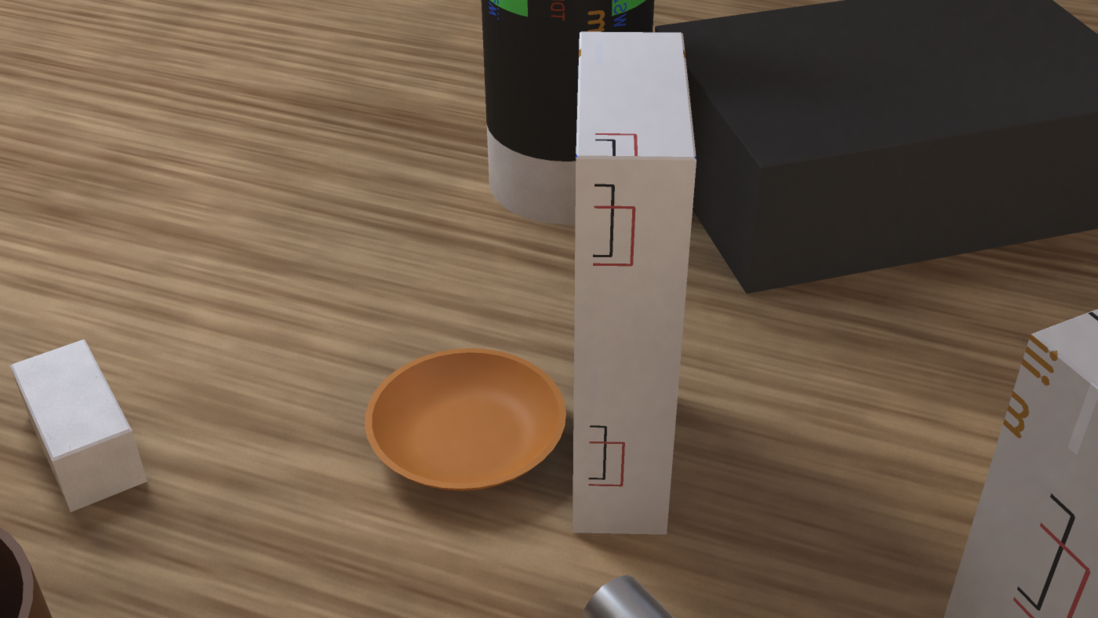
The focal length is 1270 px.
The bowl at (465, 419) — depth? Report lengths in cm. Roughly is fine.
56 cm

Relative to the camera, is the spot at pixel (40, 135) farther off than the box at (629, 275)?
yes

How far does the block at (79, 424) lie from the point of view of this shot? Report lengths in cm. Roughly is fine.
52 cm

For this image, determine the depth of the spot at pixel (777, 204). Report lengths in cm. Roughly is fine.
60 cm

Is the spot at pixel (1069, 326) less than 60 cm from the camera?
yes

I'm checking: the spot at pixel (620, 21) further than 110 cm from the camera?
no

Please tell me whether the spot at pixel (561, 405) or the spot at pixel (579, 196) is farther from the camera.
the spot at pixel (561, 405)

